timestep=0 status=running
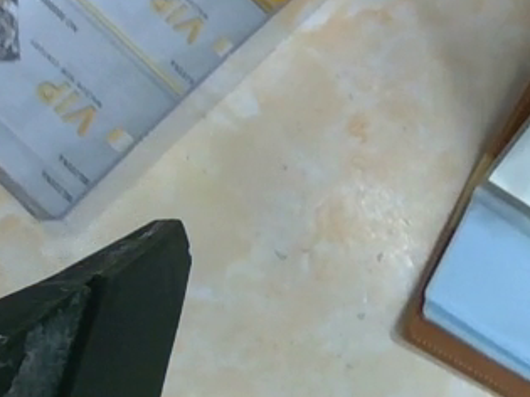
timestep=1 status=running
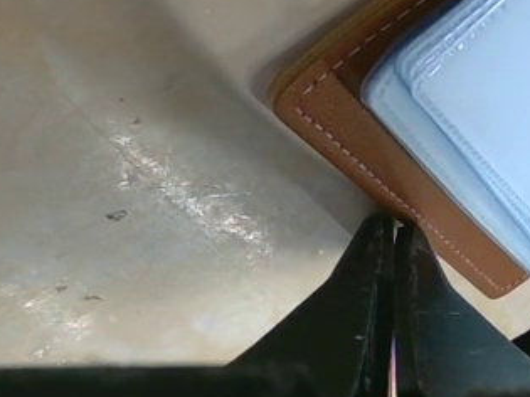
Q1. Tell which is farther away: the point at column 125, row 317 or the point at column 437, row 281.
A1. The more distant is the point at column 125, row 317.

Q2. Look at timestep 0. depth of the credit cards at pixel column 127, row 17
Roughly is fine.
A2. 33 cm.

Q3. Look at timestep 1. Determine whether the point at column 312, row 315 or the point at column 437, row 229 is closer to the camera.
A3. Pretty sure it's the point at column 312, row 315.

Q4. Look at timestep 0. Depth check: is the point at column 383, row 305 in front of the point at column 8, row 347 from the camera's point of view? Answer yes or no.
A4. no

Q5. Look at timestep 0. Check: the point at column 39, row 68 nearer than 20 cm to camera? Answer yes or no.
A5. no

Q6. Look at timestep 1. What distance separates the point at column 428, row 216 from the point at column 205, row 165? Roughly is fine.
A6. Around 5 cm, point to point.

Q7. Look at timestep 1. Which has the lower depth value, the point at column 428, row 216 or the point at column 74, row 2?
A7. The point at column 74, row 2 is in front.

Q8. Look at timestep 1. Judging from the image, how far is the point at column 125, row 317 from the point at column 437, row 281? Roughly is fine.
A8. Approximately 7 cm.

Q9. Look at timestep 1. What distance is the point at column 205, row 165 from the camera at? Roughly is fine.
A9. Approximately 12 cm.

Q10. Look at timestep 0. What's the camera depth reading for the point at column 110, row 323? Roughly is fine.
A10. The point at column 110, row 323 sits about 12 cm away.

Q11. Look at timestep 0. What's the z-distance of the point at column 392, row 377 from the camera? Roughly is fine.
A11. About 33 cm from the camera.

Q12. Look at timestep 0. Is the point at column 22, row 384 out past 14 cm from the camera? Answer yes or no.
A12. no

